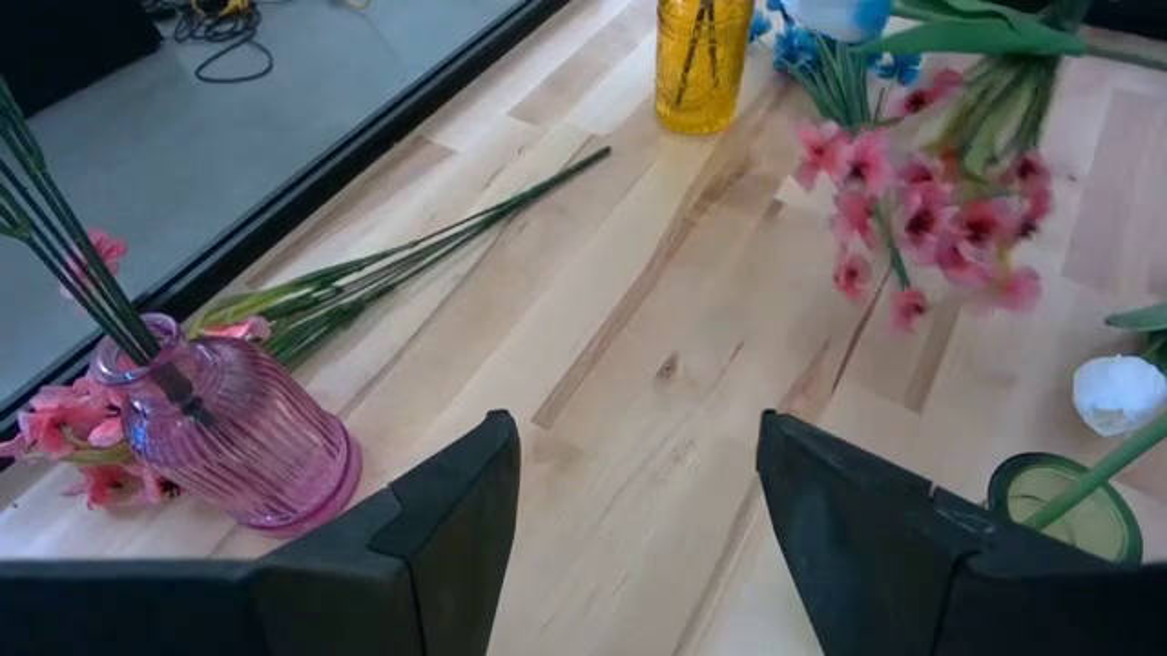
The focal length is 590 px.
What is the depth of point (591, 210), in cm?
40.5
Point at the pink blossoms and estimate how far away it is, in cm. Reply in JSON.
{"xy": [921, 203], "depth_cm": 26.5}
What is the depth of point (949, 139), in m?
0.26
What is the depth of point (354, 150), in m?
0.44
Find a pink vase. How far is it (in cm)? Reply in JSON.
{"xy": [228, 438], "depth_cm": 22.0}
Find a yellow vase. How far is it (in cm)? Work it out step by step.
Location: (706, 64)
Edge pixels: (655, 67), (743, 67)
Span in pixels = 743 − 655 = 88 px
Real span ≈ 6.1 cm
Distance = focal length × real span ÷ span in pixels = 590 × 6.1 ÷ 88 = 40.9 cm
